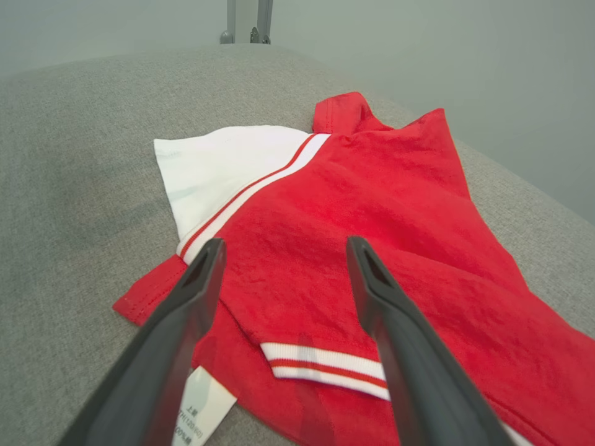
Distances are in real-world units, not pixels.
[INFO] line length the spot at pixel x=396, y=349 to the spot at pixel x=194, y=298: 5 cm.
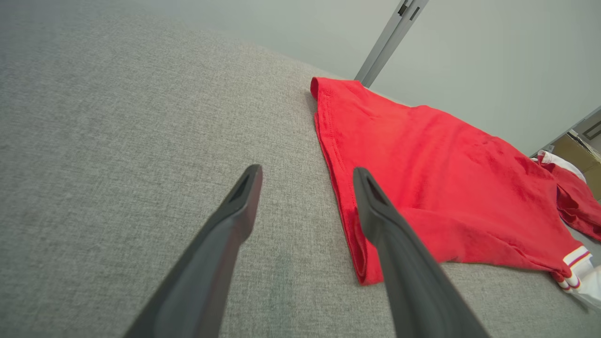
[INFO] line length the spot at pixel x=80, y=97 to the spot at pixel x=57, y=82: 2 cm.
